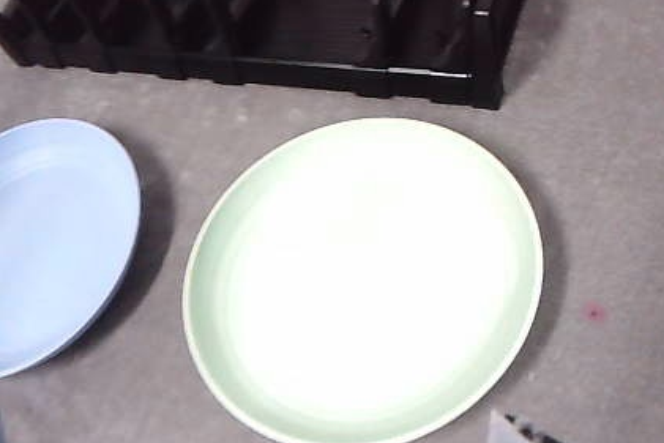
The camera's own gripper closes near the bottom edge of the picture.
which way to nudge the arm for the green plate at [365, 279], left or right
right
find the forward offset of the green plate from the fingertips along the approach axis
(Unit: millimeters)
272 millimeters
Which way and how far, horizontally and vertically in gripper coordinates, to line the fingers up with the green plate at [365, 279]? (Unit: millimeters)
right: 60 millimeters, down: 70 millimeters
